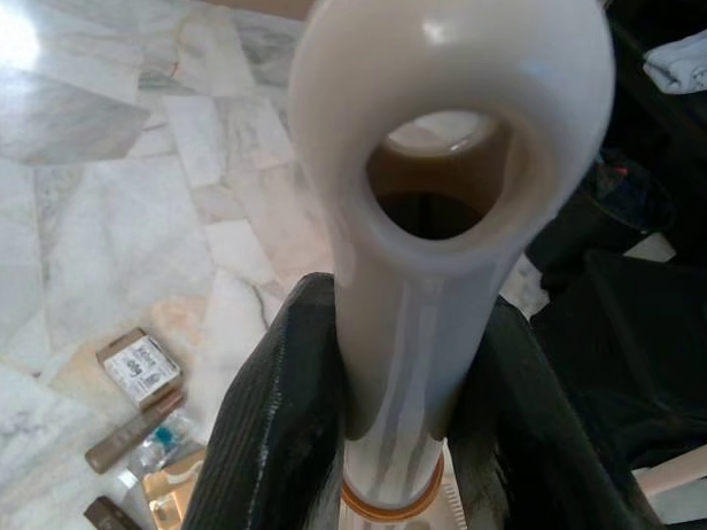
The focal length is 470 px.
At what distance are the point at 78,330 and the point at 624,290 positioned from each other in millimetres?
1018

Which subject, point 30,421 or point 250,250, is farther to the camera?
point 250,250

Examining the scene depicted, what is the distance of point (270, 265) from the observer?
1.004 m

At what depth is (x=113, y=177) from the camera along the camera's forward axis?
1030mm

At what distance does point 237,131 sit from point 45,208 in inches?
19.27

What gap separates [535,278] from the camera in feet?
4.001

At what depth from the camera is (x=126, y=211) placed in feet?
3.243

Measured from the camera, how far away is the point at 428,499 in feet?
0.347

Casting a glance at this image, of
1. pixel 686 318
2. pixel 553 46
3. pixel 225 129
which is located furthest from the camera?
pixel 225 129

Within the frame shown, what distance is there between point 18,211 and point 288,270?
1.766 ft

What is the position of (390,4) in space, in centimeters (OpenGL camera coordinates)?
(0.5, 3.4, -6.0)

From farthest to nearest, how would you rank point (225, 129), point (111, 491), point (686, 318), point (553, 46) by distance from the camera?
point (225, 129) → point (686, 318) → point (111, 491) → point (553, 46)

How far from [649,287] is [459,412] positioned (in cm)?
103.6

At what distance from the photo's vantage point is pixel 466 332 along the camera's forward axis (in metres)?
0.062

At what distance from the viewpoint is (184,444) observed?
28.96 inches

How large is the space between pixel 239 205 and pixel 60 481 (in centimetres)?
62.3

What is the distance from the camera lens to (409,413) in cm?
7.3

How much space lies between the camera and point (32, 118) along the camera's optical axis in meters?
1.069

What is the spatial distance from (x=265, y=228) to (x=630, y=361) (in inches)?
30.61

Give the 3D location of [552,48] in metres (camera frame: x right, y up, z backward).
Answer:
(0.026, 0.028, -0.060)

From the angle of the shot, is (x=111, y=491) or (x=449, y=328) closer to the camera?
(x=449, y=328)

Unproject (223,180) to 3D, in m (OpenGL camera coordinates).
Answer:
(-0.311, 0.202, -1.114)
